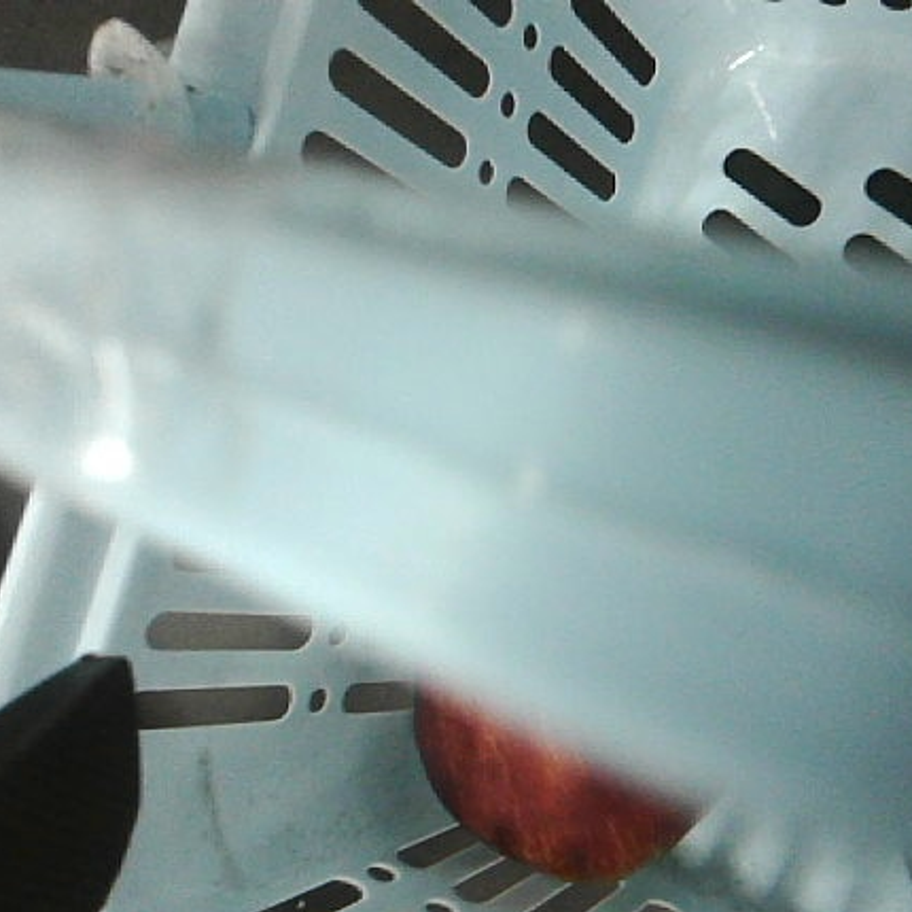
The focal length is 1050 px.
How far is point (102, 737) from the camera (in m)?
0.108
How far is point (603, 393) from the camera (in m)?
0.052
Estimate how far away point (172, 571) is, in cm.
20.3
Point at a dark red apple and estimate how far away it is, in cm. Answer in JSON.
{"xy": [533, 796], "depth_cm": 23.8}
